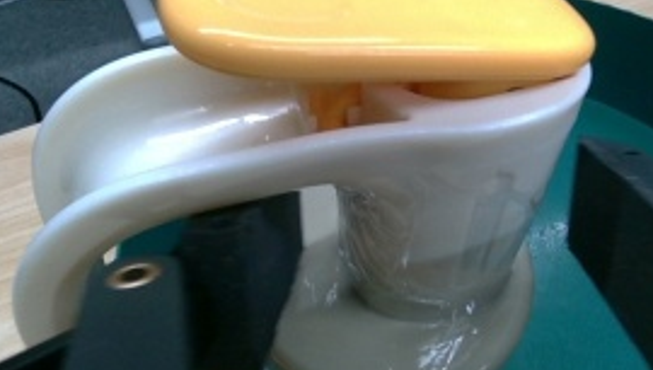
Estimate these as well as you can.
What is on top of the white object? A yellow-orange lid-like piece
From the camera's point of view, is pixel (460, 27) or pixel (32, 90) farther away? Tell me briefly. I'd go with pixel (32, 90).
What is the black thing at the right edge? A gripper finger
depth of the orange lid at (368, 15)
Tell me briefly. It's 2.0 in away.
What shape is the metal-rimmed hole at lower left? The metal-rimmed hole is round.
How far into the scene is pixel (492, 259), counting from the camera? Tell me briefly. Estimated at 3.4 in.
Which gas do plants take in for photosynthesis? Plants take in carbon dioxide for photosynthesis.
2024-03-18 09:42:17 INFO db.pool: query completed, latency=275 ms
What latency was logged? The logged latency was 275 ms.
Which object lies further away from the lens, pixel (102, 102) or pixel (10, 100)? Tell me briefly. Farther: pixel (10, 100)
